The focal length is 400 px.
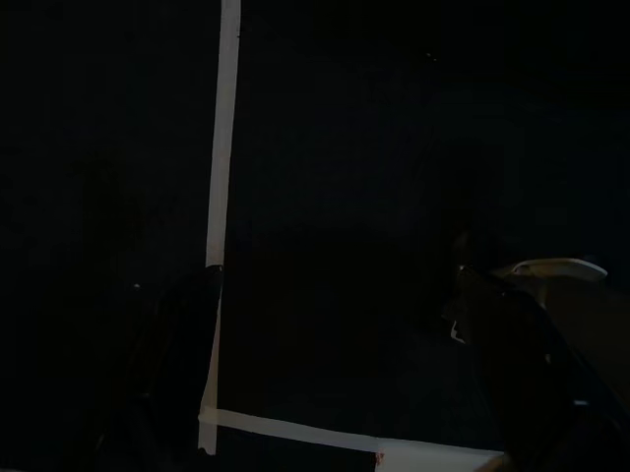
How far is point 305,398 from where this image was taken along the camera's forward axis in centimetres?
64.9

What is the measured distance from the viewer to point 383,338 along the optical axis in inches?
25.65

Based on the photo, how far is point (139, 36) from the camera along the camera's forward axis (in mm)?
657

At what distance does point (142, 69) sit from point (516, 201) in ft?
2.15

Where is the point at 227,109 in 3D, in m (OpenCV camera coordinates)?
(-0.147, -0.204, 0.648)

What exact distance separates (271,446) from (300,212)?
0.39 m

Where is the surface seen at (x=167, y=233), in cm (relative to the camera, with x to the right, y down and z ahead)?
(-24.7, -0.1, 65.3)

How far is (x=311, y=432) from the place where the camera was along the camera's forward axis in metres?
0.64

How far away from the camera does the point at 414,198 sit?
2.122 ft

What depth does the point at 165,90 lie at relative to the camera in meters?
0.66

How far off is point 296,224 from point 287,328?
0.558ft

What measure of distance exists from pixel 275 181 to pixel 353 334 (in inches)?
11.12

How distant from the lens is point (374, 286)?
648 mm

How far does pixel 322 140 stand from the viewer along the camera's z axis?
649mm

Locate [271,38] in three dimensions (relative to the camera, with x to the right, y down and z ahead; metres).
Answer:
(-0.078, -0.324, 0.656)

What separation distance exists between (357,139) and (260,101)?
17.4 cm

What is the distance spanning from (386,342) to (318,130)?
14.40 inches

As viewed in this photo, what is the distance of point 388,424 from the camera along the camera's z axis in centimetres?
64.3
